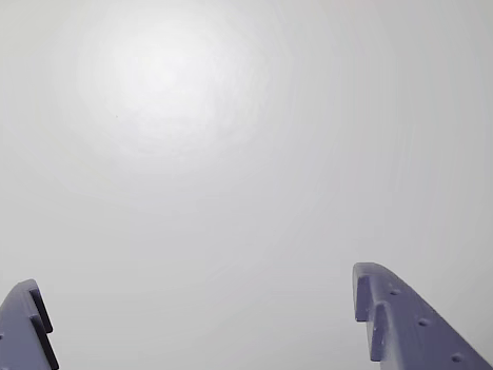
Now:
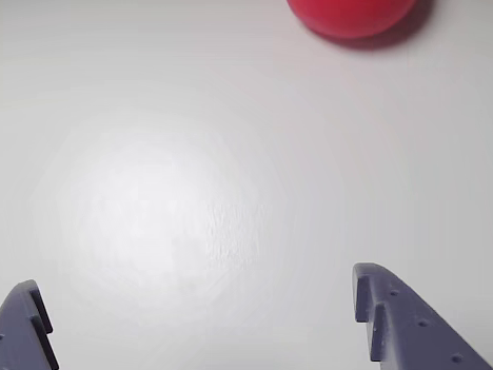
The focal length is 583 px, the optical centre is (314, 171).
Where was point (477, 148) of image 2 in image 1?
[463, 45]
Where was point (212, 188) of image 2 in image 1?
[245, 67]
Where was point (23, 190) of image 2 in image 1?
[80, 72]
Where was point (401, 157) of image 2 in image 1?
[400, 49]
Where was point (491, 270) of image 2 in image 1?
[468, 146]
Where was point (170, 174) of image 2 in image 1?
[210, 56]
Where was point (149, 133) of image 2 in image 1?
[192, 22]
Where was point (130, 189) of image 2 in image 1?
[175, 68]
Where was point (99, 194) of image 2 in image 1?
[149, 73]
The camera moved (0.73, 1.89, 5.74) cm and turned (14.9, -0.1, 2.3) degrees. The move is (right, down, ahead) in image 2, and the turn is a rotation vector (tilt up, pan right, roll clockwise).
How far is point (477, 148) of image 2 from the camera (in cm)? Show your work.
Same point in image 1: (463, 45)
Lens distortion: too large to triangulate
Estimated depth ≈ 25.3 cm
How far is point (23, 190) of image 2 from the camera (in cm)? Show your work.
Same point in image 1: (80, 72)
Lens distortion: too large to triangulate
Estimated depth ≈ 24.3 cm
